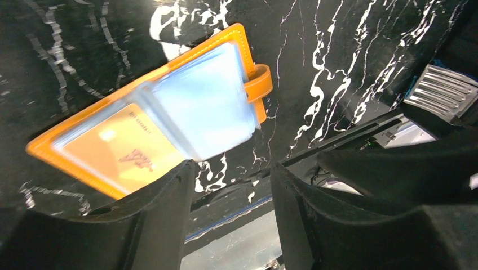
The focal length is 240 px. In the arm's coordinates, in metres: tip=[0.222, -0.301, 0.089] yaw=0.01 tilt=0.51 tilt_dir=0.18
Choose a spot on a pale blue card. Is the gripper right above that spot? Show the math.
Pale blue card: at (203, 101)
Going straight down, the gripper lands at: (194, 112)
Error right in the picture ≈ 0.009 m
Error up in the picture ≈ 0.008 m
Picture right, in the arm's axes = (cos(yaw), sin(yaw)) = (cos(0.01), sin(0.01)) = (1.000, 0.010)
Picture up, in the arm's axes = (-sin(yaw), cos(yaw)) = (-0.010, 1.000)
Move = error right * picture right + error up * picture up = 0.009 * (1.000, 0.010) + 0.008 * (-0.010, 1.000) = (0.009, 0.008) m
New position = tip + move = (0.222, -0.301) + (0.009, 0.008) = (0.231, -0.293) m
Length of the move = sqrt(0.009^2 + 0.008^2) = 0.012 m
Lined up (within 0.02 m)? 0.012 < 0.02, so yes
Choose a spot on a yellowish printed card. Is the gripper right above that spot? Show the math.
Yellowish printed card: at (121, 148)
Going straight down, the gripper lands at: (194, 112)
Error right in the picture ≈ -0.057 m
Error up in the picture ≈ -0.013 m
Picture right, in the arm's axes = (cos(yaw), sin(yaw)) = (cos(0.01), sin(0.01)) = (1.000, 0.010)
Picture up, in the arm's axes = (-sin(yaw), cos(yaw)) = (-0.010, 1.000)
Move = error right * picture right + error up * picture up = -0.057 * (1.000, 0.010) + (-0.013) * (-0.010, 1.000) = (-0.057, -0.014) m
New position = tip + move = (0.222, -0.301) + (-0.057, -0.014) = (0.165, -0.315) m
Length of the move = sqrt((-0.057)^2 + (-0.014)^2) = 0.059 m
Lined up (within 0.02 m)? 0.059 >= 0.02, so no
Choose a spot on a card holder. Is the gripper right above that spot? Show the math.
Card holder: at (45, 151)
Going straight down, the gripper lands at: (194, 112)
Error right in the picture ≈ -0.098 m
Error up in the picture ≈ 0.003 m
Picture right, in the arm's axes = (cos(yaw), sin(yaw)) = (cos(0.01), sin(0.01)) = (1.000, 0.010)
Picture up, in the arm's axes = (-sin(yaw), cos(yaw)) = (-0.010, 1.000)
Move = error right * picture right + error up * picture up = -0.098 * (1.000, 0.010) + 0.003 * (-0.010, 1.000) = (-0.098, 0.002) m
New position = tip + move = (0.222, -0.301) + (-0.098, 0.002) = (0.124, -0.299) m
Length of the move = sqrt((-0.098)^2 + 0.002^2) = 0.098 m
Lined up (within 0.02 m)? 0.098 >= 0.02, so no
